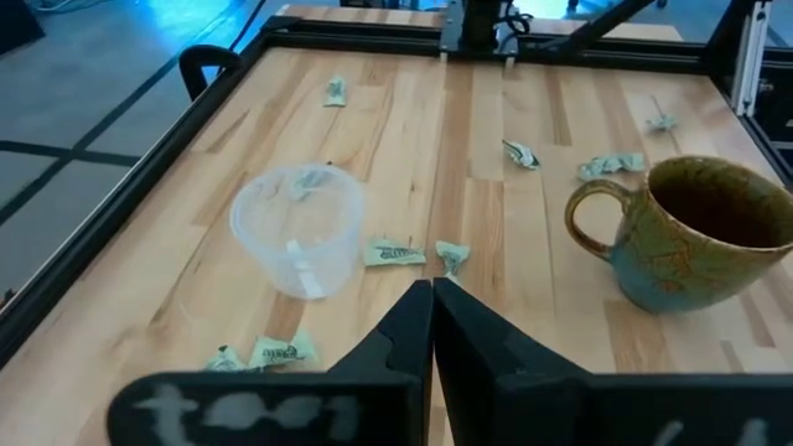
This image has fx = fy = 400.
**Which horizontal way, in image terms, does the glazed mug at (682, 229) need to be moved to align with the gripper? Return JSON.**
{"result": "left"}

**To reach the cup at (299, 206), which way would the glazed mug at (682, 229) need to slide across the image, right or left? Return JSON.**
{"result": "left"}

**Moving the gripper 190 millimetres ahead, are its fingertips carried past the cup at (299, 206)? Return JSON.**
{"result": false}

